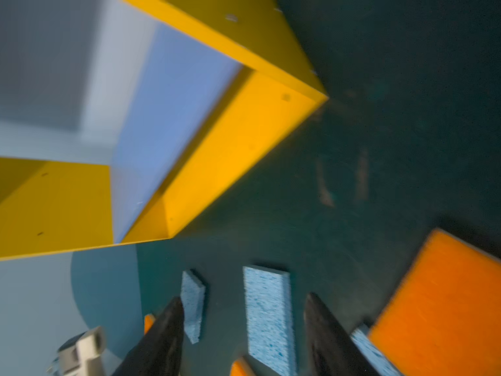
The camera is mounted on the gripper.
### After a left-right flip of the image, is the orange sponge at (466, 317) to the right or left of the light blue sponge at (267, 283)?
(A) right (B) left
(B)

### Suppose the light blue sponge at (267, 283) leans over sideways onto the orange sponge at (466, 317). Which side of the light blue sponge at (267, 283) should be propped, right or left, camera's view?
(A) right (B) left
(A)

